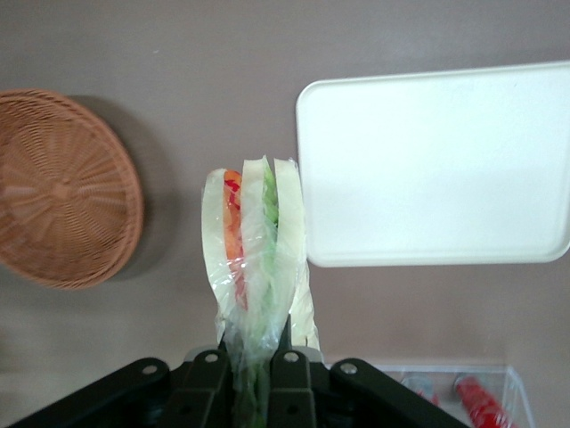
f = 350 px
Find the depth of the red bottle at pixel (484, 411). About 491 mm.
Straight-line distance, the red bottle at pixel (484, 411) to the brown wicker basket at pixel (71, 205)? About 689 mm.
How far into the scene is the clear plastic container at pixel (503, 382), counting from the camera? I'd say 566 mm.
